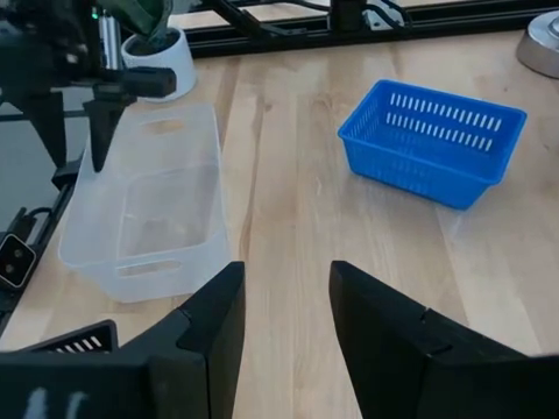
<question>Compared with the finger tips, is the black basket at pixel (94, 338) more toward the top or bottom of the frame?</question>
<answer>The black basket at pixel (94, 338) is closer to the bottom edge than the finger tips.</answer>
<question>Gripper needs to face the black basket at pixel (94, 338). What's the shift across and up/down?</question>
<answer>132 mm left and 140 mm down, then it's aligned.</answer>
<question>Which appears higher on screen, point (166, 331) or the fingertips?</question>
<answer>In the picture, the fingertips appear higher than point (166, 331).</answer>
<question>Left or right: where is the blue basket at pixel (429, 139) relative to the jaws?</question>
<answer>Right, I think.</answer>
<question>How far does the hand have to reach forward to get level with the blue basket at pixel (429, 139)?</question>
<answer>340 mm.</answer>
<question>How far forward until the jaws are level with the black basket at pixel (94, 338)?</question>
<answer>About 144 mm along the axis.</answer>
